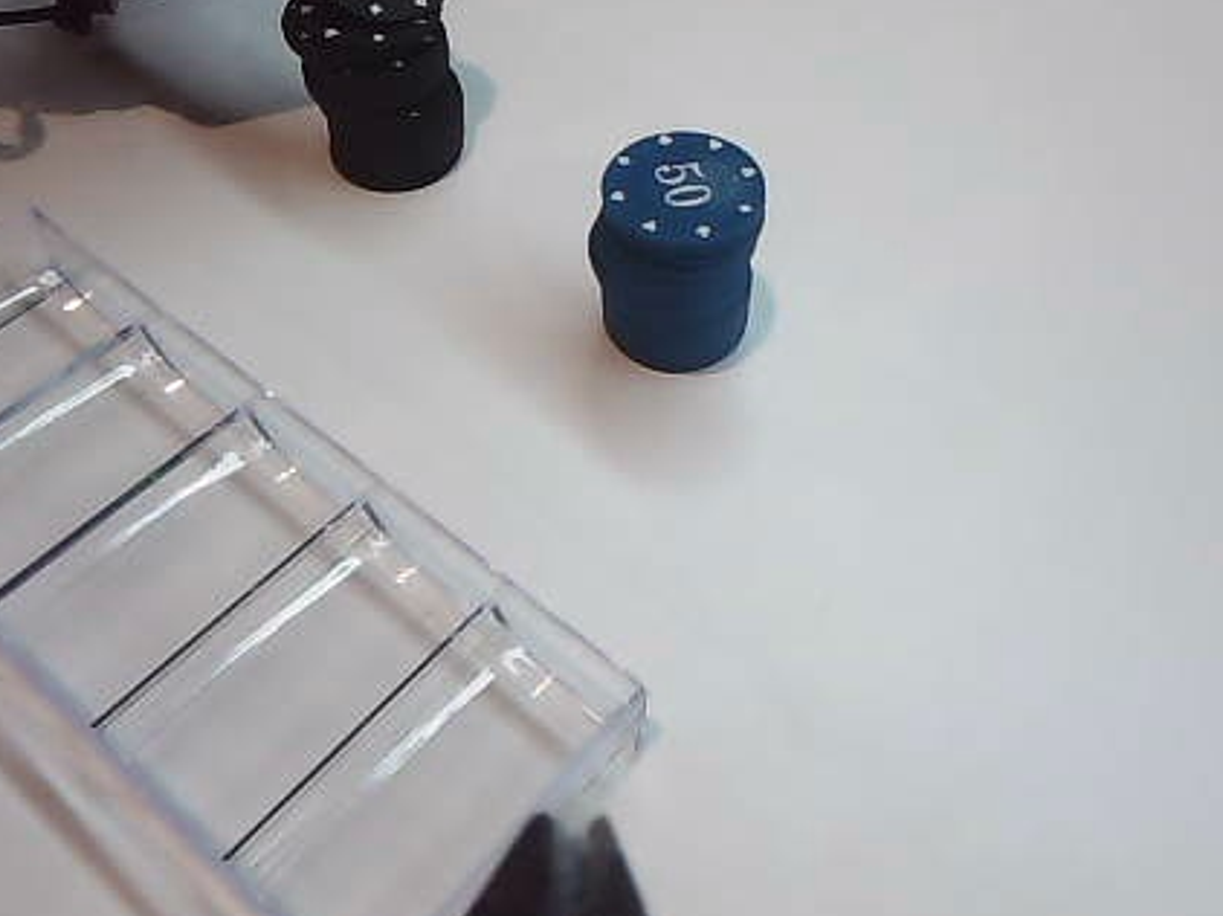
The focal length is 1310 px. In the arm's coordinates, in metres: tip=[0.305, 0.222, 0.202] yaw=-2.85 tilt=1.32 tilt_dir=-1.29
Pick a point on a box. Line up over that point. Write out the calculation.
Box: pixel (186, 575)
Going straight down, the gripper lands: below the picture
Gap right in the picture ≈ -0.101 m
Gap up in the picture ≈ 0.123 m
Picture right, in the arm's axes = (cos(yaw), sin(yaw)) = (cos(-2.85), sin(-2.85)) = (-0.958, -0.287)
Picture up, in the arm's axes = (-sin(yaw), cos(yaw)) = (0.287, -0.958)
Move = gap right · picture right + gap up · picture up = -0.101 · (-0.958, -0.287) + 0.123 · (0.287, -0.958) = (0.132, -0.089) m
Goal = tip + move = (0.305, 0.222) + (0.132, -0.089) = (0.437, 0.133) m
Distance to move = √(0.132² + (-0.089)²) = 0.159 m
Lined up before the move (within 0.02 m)? 0.159 ≥ 0.02, so no
